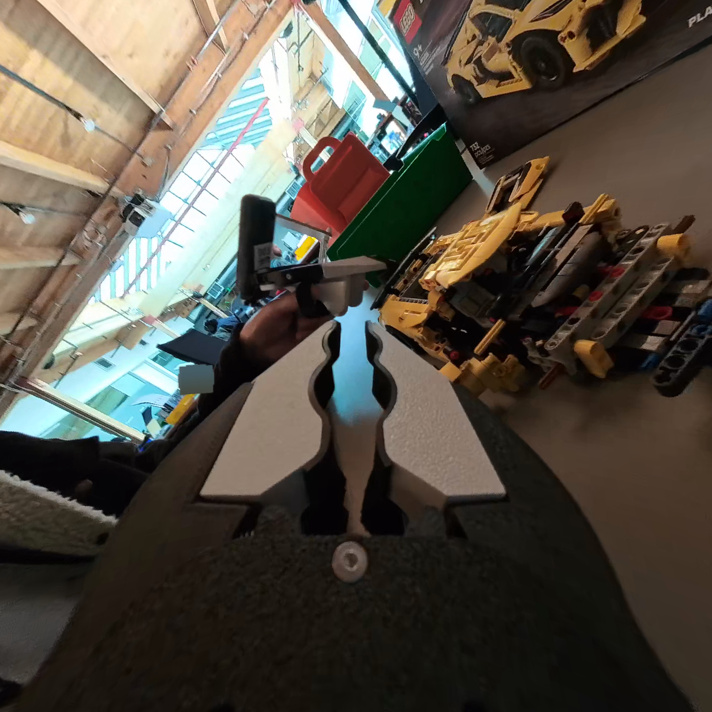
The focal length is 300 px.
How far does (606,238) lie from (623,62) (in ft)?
1.002

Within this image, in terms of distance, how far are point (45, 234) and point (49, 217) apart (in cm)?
29.8

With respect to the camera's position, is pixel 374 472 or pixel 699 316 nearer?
pixel 699 316

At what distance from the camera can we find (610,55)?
309mm

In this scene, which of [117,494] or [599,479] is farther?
[117,494]

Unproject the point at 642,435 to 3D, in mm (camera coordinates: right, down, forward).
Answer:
(121, 34, 126)

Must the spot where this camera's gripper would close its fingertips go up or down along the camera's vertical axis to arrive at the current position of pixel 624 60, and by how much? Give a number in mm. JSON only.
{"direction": "up", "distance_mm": 287}

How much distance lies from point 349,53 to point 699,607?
5.952 meters

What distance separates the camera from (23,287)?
161.37 inches

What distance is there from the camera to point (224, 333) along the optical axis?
384.6cm

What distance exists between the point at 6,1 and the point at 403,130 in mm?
3463

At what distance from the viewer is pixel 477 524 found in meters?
0.058

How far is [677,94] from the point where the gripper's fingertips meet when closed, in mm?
354

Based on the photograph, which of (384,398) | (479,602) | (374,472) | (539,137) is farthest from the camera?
(539,137)

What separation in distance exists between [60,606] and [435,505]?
0.316 meters

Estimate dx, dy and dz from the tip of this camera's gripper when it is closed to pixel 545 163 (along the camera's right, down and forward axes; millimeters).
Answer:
(213, -200, 181)

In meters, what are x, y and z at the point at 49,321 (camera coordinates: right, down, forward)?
(-4.492, -0.509, 4.384)

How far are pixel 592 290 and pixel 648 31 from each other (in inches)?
12.82

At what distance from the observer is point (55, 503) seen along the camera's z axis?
238 millimetres

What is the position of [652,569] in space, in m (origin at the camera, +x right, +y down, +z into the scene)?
(0.101, 0.073, 0.101)

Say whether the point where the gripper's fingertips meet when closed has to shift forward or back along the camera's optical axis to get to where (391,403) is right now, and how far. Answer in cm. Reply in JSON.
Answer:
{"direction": "back", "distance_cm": 6.4}

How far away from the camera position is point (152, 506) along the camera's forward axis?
0.062 meters

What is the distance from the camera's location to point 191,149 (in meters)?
4.338

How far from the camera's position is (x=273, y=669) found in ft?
0.128

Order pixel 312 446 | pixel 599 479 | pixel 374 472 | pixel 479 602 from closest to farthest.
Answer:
pixel 479 602, pixel 312 446, pixel 599 479, pixel 374 472

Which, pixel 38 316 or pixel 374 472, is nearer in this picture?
pixel 374 472

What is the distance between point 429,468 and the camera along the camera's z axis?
69 mm
